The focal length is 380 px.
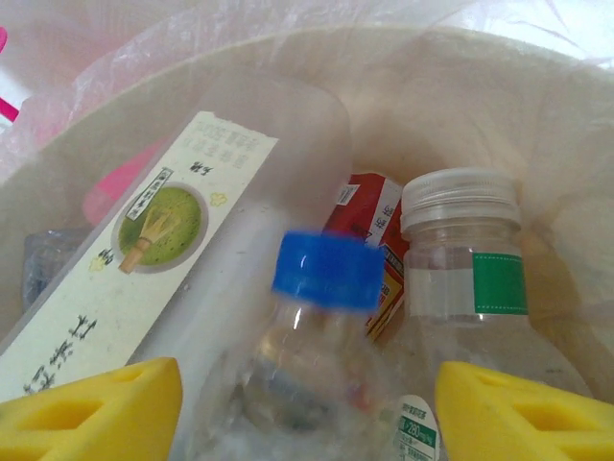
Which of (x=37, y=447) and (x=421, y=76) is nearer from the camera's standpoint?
(x=37, y=447)

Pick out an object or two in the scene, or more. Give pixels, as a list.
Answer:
- white-capped clear bottle (462, 279)
- blue cap (328, 273)

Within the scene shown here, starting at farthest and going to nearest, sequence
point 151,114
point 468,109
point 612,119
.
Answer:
point 151,114
point 468,109
point 612,119

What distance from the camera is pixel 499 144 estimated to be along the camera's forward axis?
0.363 ft

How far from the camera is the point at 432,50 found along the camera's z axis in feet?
0.35

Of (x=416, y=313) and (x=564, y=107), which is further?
(x=416, y=313)

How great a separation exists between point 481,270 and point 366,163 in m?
0.07

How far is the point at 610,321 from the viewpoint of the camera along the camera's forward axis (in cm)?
11.1

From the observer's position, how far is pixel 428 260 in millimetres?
135

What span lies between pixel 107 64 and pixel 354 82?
99mm

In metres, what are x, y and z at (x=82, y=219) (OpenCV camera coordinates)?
(-0.104, -0.007, 0.173)

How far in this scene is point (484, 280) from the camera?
0.12m

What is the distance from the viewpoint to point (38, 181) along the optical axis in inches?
6.10

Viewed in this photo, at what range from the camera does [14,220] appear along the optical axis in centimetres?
15.6

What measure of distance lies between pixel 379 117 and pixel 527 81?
55 mm

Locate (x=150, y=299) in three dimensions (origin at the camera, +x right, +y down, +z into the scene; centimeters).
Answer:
(-4.2, 1.8, 10.2)

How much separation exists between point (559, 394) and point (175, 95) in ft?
0.51

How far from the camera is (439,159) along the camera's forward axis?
0.14 metres
